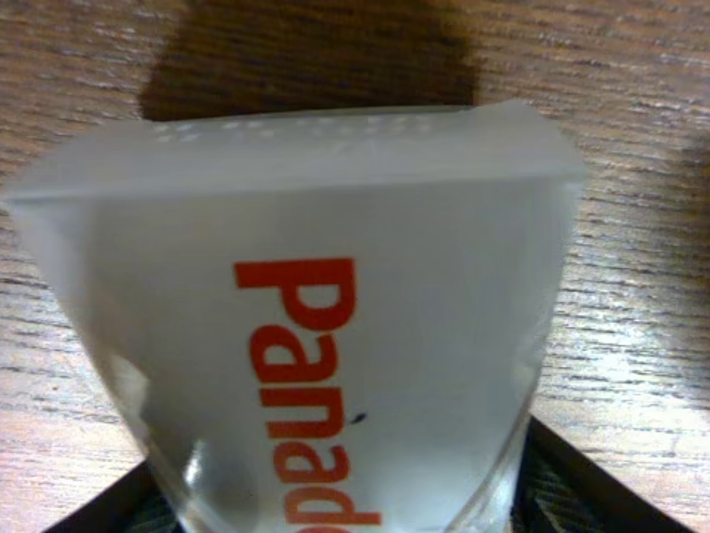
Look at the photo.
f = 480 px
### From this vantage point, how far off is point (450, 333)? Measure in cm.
Around 5.3 centimeters.

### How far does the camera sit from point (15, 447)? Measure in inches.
I'd say 4.2 inches.

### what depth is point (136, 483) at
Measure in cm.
Point (136, 483) sits about 6.7 centimeters away.

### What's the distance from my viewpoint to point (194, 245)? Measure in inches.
1.9 inches.

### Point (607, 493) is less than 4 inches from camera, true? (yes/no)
yes

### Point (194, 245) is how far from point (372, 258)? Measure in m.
Approximately 0.017 meters.

